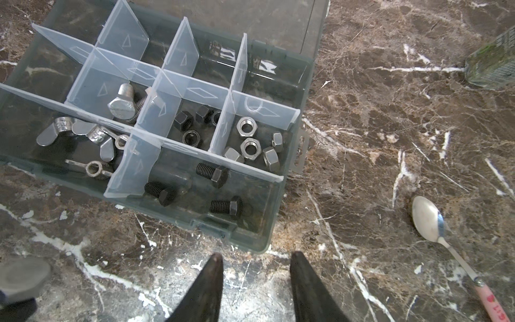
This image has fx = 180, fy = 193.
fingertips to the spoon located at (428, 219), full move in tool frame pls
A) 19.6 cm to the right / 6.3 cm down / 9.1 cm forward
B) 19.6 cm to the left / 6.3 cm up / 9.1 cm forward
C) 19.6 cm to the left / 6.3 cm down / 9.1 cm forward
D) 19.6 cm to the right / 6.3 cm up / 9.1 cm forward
A) 19.6 cm to the right / 6.3 cm down / 9.1 cm forward
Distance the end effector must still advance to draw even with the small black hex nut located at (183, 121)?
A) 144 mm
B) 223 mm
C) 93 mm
A) 144 mm
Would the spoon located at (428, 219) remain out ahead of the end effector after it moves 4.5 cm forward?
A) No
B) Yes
B) Yes
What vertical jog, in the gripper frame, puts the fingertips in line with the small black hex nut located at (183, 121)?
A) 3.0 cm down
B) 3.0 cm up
B) 3.0 cm up
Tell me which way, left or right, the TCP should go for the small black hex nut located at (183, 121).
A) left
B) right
A) left
